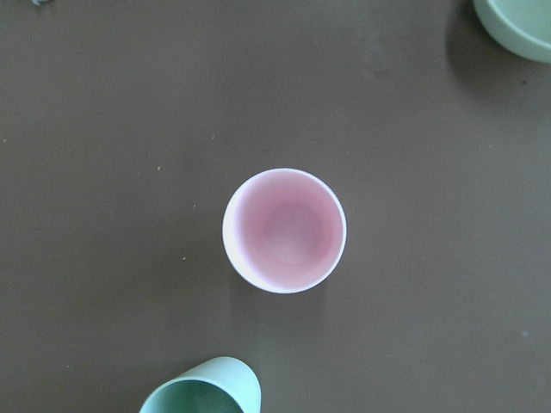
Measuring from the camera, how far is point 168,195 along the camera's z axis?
0.34 m

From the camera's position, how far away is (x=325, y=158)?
0.33 metres

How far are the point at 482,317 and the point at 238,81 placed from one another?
273 millimetres

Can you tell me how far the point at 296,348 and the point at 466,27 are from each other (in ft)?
0.96

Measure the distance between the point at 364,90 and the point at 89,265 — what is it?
277mm

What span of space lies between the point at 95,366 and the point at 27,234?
132 millimetres

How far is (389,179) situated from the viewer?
1.049 feet

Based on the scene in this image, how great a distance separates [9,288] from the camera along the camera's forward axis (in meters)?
0.35

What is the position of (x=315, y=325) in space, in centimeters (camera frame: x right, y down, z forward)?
(3.1, 9.6, 31.7)

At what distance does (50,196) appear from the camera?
35.4 cm

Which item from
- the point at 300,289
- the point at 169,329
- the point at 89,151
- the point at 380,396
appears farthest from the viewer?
the point at 89,151

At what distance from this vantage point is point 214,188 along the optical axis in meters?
0.34

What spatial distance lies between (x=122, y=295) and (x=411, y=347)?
239mm

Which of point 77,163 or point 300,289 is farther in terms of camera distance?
point 77,163

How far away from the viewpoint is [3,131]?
0.37 m

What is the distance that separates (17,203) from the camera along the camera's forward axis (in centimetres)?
35.8

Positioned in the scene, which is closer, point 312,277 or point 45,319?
point 312,277

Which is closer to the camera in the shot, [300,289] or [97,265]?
[300,289]

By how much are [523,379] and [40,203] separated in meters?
0.42

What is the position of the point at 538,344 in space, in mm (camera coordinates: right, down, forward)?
(196, 104, 296)

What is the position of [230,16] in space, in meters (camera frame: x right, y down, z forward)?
(-0.040, -0.165, 0.348)

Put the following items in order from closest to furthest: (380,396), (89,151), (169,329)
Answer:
(380,396) → (169,329) → (89,151)

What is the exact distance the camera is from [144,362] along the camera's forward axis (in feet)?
1.09
